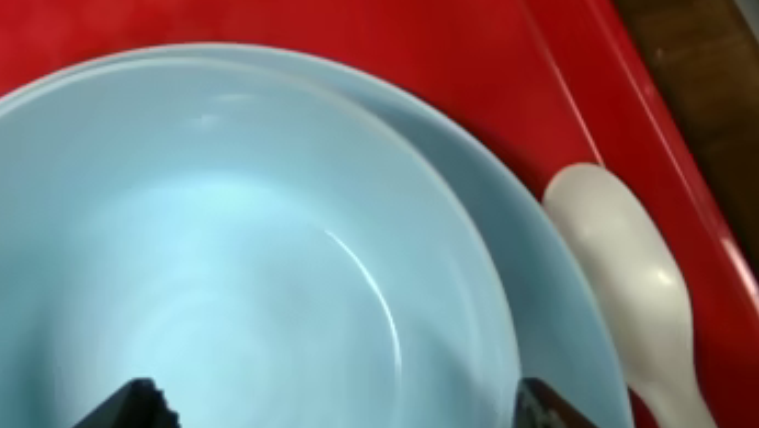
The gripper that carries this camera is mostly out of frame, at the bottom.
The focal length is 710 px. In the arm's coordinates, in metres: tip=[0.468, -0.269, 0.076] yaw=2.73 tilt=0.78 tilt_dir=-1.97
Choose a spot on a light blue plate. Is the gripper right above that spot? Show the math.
Light blue plate: pixel (564, 341)
Where the gripper would land: (340, 410)
Offset right in the image: about 0.049 m
Offset up in the image: about 0.015 m
Image right, in the arm's axes = (cos(yaw), sin(yaw)) = (cos(2.73), sin(2.73)) = (-0.916, 0.400)
Image up, in the arm's axes = (-sin(yaw), cos(yaw)) = (-0.400, -0.916)
Move = offset right * image right + offset up * image up = 0.049 * (-0.916, 0.400) + 0.015 * (-0.400, -0.916) = (-0.051, 0.006) m
Target = tip + move = (0.468, -0.269) + (-0.051, 0.006) = (0.417, -0.263) m
Distance to move = sqrt((-0.051)^2 + 0.006^2) = 0.051 m
Lined up (within 0.02 m)? 0.051 >= 0.02, so no
